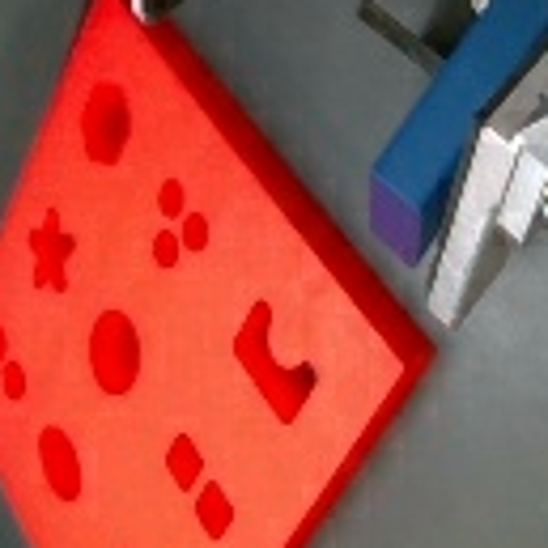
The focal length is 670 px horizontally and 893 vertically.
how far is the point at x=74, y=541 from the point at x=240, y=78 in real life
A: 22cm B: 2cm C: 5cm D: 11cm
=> A
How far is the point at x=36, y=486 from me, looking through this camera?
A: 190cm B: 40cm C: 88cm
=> B
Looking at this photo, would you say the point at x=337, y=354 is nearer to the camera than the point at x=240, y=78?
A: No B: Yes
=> B
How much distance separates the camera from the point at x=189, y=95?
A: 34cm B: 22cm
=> A
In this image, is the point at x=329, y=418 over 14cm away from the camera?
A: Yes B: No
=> A
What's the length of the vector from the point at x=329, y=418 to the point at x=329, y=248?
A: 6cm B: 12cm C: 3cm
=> A
